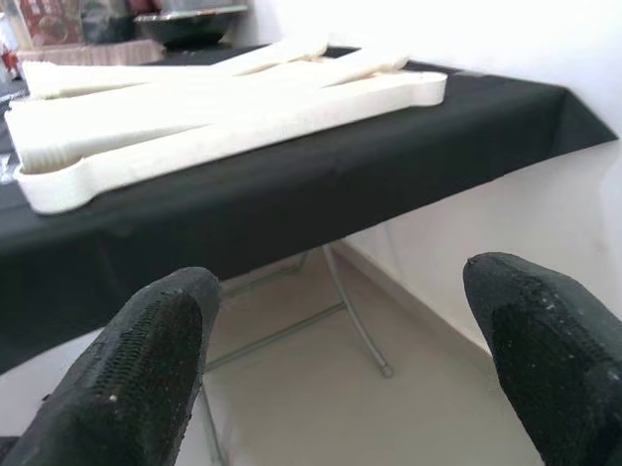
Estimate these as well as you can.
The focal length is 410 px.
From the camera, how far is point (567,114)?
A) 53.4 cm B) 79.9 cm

A

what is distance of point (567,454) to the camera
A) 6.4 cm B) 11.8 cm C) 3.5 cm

A

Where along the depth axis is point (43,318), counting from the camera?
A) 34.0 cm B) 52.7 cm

A

